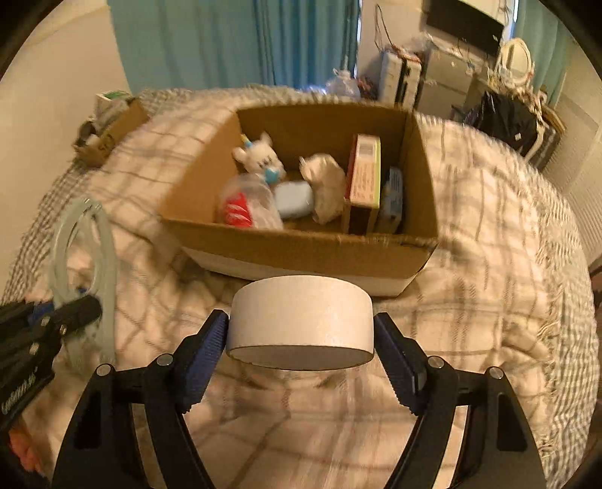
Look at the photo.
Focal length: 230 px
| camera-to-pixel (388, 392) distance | 6 inches. |
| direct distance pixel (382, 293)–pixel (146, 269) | 10 inches. |
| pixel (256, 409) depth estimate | 6 inches. |
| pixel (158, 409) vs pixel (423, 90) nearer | Pixel (158, 409). |
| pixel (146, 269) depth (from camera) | 8 inches. |
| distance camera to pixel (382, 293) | 8 inches. |
